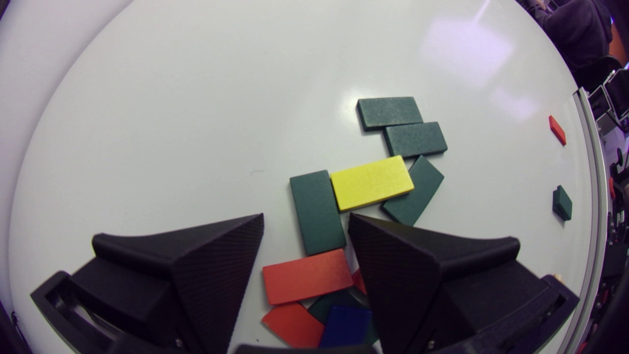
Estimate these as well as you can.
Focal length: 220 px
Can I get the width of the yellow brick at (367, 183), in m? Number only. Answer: 0.021
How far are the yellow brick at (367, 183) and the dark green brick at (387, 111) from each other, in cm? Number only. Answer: 5.1
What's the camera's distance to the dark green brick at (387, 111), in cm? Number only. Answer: 13.2
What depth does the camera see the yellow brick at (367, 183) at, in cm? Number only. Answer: 11.2
